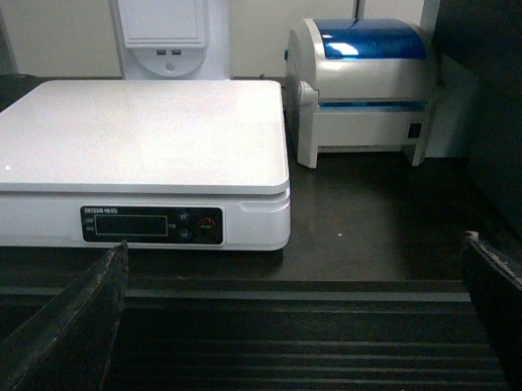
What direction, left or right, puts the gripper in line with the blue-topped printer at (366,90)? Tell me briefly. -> Should be right.
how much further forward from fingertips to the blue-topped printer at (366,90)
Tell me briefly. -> About 404 mm along the axis.
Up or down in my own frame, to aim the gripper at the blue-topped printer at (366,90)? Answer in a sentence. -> Move the gripper down.
